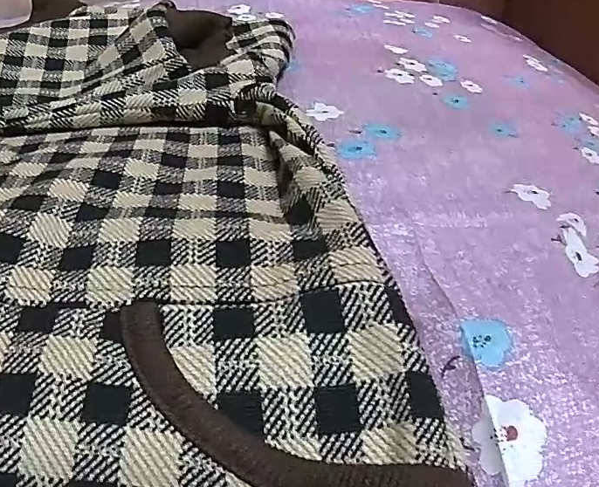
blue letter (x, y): Not visible
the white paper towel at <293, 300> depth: Can't see any white paper towel
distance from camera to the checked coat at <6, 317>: 143 millimeters
